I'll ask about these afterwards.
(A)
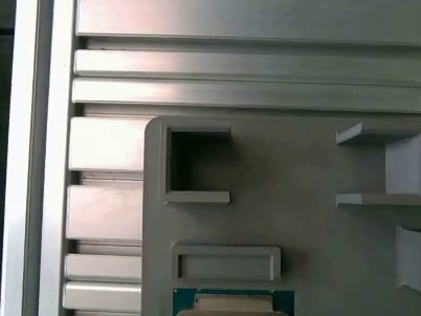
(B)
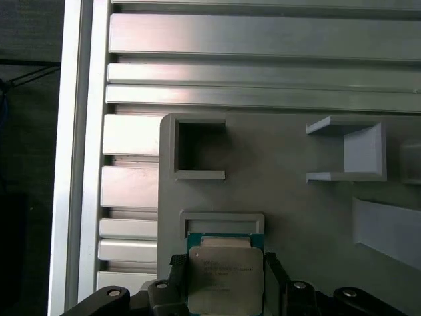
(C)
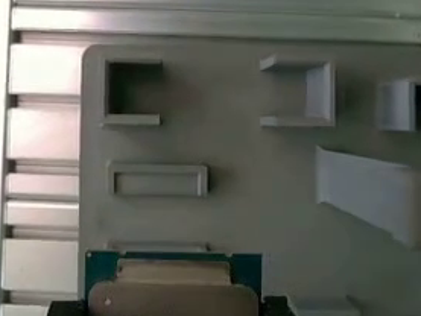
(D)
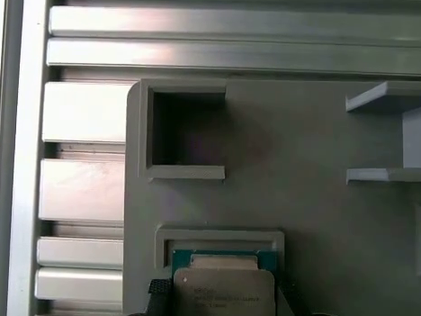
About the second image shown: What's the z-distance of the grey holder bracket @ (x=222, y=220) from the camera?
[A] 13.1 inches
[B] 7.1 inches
B
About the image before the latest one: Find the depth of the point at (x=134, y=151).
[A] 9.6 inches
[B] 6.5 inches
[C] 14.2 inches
C
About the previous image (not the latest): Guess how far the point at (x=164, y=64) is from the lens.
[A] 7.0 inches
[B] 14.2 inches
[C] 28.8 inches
B
